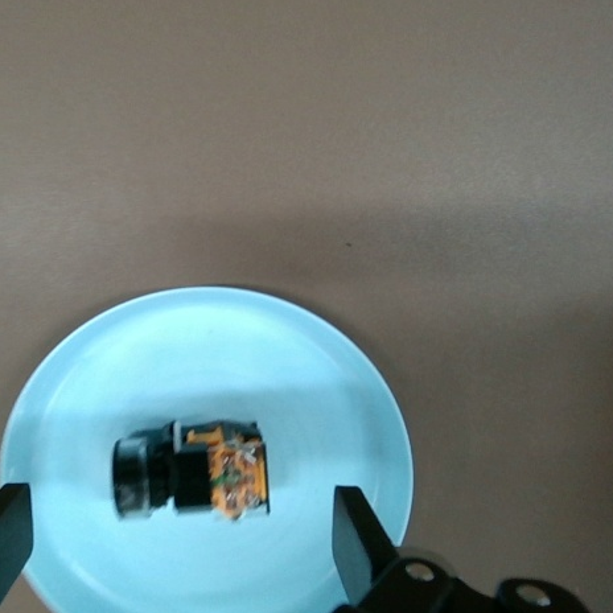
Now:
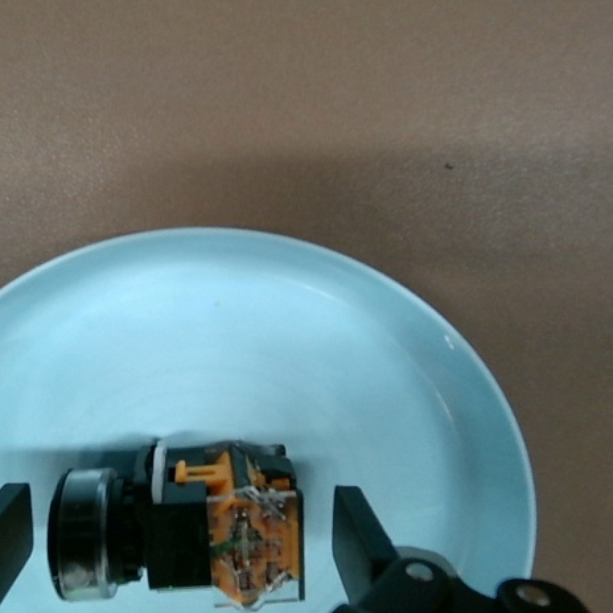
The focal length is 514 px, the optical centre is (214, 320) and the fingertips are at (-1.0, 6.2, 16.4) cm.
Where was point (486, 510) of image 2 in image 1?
[387, 463]
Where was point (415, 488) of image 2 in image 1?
[341, 446]
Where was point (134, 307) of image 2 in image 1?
[159, 335]
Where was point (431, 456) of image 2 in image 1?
[349, 425]
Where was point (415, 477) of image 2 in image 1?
[340, 439]
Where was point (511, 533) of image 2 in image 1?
[400, 473]
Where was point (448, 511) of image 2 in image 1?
[362, 461]
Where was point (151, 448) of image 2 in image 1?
[171, 423]
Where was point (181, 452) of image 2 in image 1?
[191, 427]
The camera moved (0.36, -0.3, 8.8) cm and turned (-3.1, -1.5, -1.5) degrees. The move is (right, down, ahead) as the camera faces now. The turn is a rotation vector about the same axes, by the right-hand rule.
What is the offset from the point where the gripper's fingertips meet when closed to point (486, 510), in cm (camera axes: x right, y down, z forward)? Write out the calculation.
Match in image 1: (387, 463)
Lens distortion: small
Corrected for the turn = (387, 463) rotated by (3.1, 1.5, 1.5) degrees = (396, 439)
Parallax in x = 396 - 486 = -90 px
Pixels from centre = 396 - 214 = 182 px
Depth = (focal length * move right - pixels from centre * move ahead) / parallax = (514 * 0.36 - 182 * 8.8) / (-90) = (185.04 - 1601.6) / (-90) = -1416.56 / (-90) = 15.7 cm
Right of the camera ≈ 8.4 cm
Down from the camera ≈ 5.9 cm
Offset = (right, down, depth) - fingertips = (8.4, 5.9, 15.7) - (-1.0, 6.2, 16.4) = (9.4, -0.3, -0.7) cm
Between the fingers? no
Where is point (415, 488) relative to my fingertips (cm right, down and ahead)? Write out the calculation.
Match in image 1: (341, 446)
Lens distortion: small
Corrected for the turn = (341, 446) rotated by (3.1, 1.5, 1.5) degrees = (351, 421)
Parallax in y = 421 - 488 = -67 px
Pixels from centre = 421 - 320 = 101 px
Depth = (focal length * move down - pixels from centre * move ahead) / parallax = (514 * (-0.3) - 101 * 8.8) / (-67) = (-154.2 - 888.8) / (-67) = -1043 / (-67) = 15.6 cm
Right of the camera = (x - centre x) * depth / focal length = (415 - 214) * 15.6 / 514 = 6.1 cm
Down from the camera = (y - centre y) * depth / focal length = (488 - 320) * 15.6 / 514 = 5.1 cm
Offset = (right, down, depth) - fingertips = (6.1, 5.1, 15.6) - (-1.0, 6.2, 16.4) = (7.1, -1.1, -0.8) cm
Between the fingers? no
